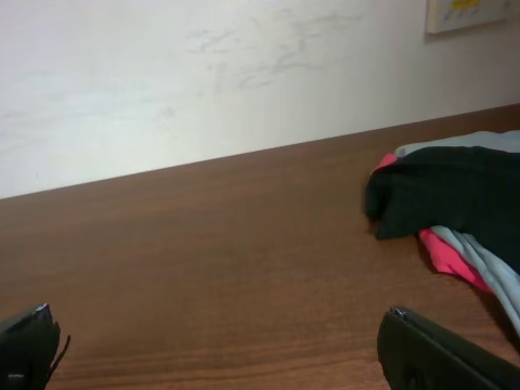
To grasp the black fabric at [488, 193], the jaws have to slide right.
Distance from the claw tips to the red garment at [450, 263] is estimated at 0.292 meters.
